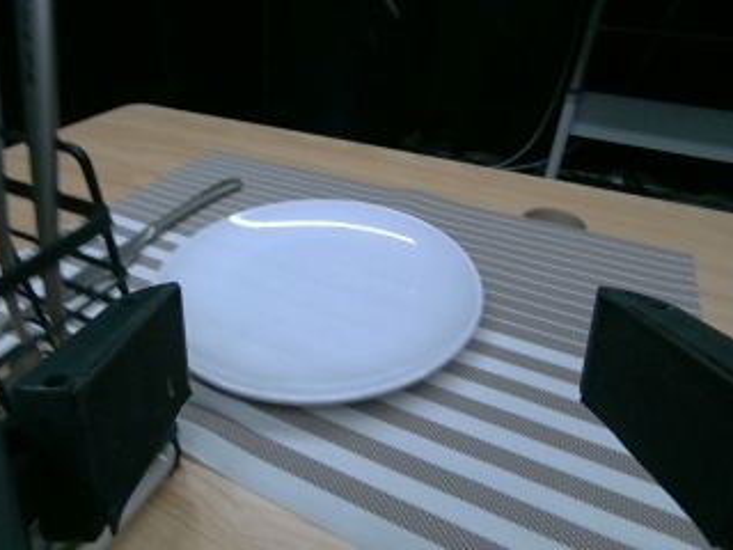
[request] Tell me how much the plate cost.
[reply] The photo can't show its price.
[request] Can you tell how far pixel x=509, y=365 is from the camera in millimetres? Number only.
[reply] 279
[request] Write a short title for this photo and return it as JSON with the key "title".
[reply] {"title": "White Plate on a Striped Placemat"}
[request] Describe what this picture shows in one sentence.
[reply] An empty white plate sits on a striped placemat on a wooden table, with a metal utensil beside it, a black wire rack at the left and two dark gripper fingers in the foreground.
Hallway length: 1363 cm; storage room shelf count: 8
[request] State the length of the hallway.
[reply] 1363 cm
[request] The white plate at x=326, y=296 vs pixel x=569, y=411: is the first one nearer the camera?
[reply] no
